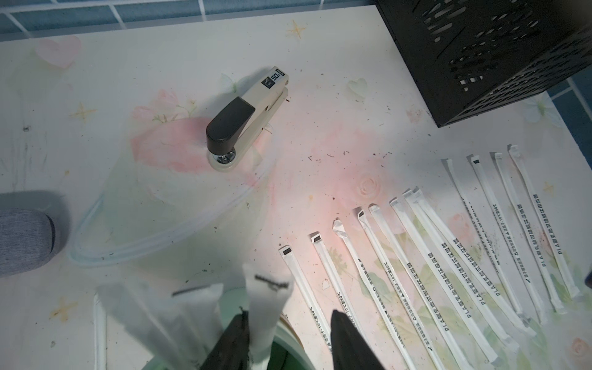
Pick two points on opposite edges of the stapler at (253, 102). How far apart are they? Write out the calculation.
Actual size ≈ 14.7 cm
Endpoints: (209, 162), (278, 69)
Size in pixels = √((278 − 209)² + (162 − 69)²) = 116 px
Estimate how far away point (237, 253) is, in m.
0.249
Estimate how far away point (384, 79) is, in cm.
34.8
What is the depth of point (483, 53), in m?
0.264
